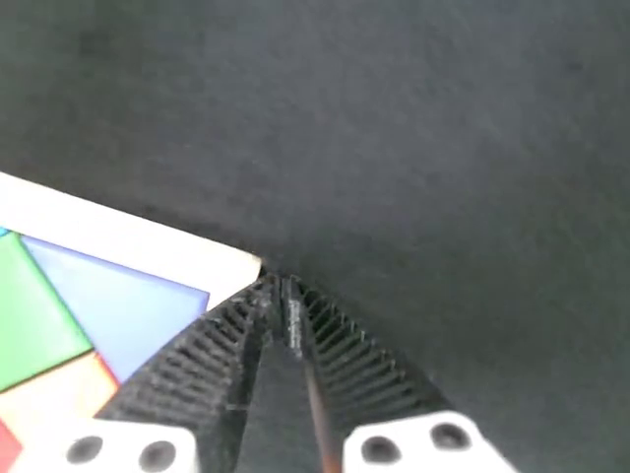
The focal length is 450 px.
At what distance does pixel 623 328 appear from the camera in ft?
0.418

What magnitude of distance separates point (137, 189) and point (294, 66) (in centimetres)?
5.1

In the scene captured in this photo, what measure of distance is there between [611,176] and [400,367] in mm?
76

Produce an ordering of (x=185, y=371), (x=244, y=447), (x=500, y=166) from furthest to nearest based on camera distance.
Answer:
(x=244, y=447) > (x=500, y=166) > (x=185, y=371)

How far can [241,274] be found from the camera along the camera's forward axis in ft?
0.400

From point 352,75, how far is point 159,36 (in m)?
0.047

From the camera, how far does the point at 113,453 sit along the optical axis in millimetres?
70

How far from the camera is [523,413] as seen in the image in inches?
5.31

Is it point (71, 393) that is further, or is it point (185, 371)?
point (71, 393)

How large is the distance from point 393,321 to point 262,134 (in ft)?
0.206

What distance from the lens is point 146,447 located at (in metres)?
0.072

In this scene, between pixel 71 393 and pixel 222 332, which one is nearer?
pixel 222 332

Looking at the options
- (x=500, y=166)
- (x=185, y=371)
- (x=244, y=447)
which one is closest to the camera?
(x=185, y=371)

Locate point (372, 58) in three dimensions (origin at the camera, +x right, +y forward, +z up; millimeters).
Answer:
(15, 108, 41)

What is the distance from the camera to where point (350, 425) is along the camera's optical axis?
80mm

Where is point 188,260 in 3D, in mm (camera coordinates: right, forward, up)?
(-33, 122, -8)

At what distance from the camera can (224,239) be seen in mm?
120

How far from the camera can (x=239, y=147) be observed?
4.45 inches

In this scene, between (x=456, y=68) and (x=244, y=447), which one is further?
(x=244, y=447)

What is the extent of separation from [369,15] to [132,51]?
0.186ft

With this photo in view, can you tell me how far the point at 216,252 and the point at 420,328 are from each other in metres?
0.061

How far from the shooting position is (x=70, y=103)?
0.110 meters

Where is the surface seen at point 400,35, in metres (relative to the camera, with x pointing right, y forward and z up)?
(0.021, 0.106, 0.046)
